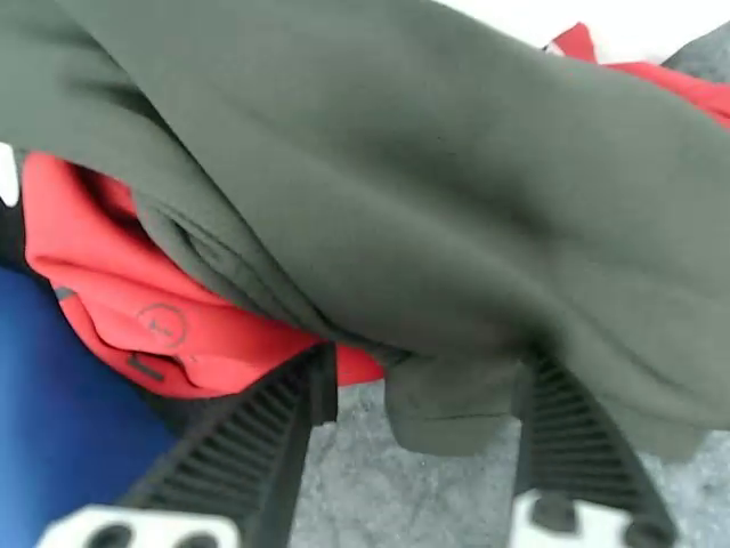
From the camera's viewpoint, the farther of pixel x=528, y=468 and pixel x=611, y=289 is pixel x=611, y=289.
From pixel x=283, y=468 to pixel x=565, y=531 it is 4.8 cm.
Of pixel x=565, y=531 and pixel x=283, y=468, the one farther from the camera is pixel x=283, y=468.
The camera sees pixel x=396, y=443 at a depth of 18.0 cm.
